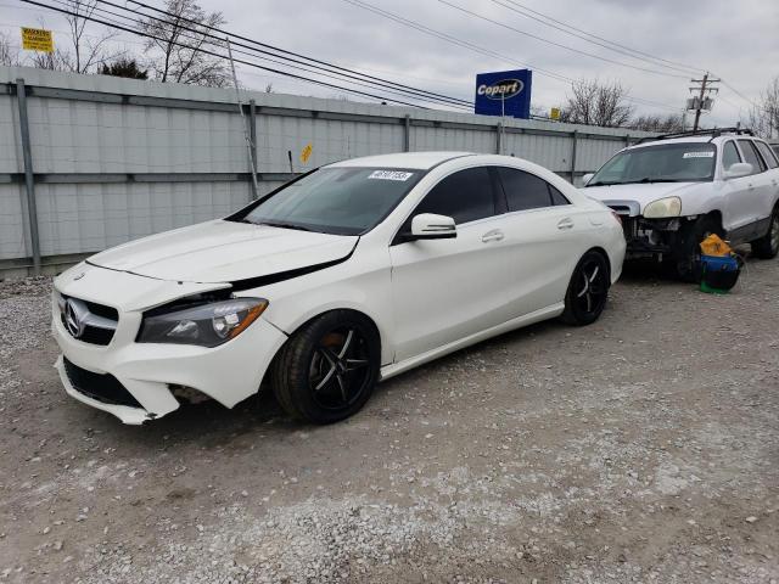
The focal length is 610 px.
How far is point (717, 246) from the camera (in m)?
6.89
